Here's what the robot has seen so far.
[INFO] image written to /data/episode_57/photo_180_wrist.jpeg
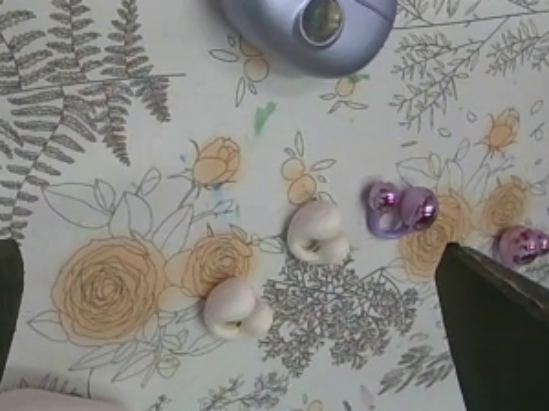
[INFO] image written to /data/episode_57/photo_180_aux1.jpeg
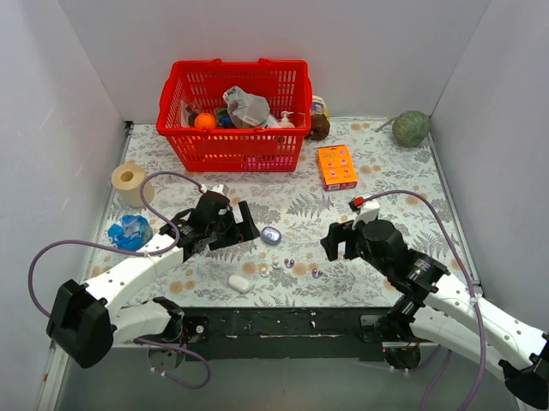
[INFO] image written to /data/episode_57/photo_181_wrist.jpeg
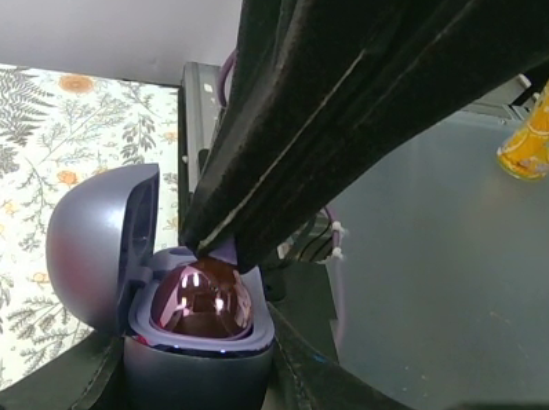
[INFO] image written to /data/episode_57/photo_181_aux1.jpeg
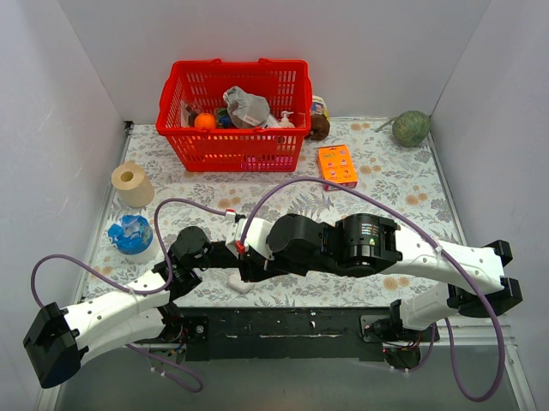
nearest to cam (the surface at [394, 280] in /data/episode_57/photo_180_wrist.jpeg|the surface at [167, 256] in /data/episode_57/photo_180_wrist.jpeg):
the surface at [167, 256] in /data/episode_57/photo_180_wrist.jpeg
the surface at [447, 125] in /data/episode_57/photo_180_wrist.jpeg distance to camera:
0.30 m
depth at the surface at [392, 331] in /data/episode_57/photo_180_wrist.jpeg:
0.32 m
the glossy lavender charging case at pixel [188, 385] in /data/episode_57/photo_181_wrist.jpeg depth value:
0.09 m
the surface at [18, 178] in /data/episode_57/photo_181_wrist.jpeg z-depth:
0.49 m
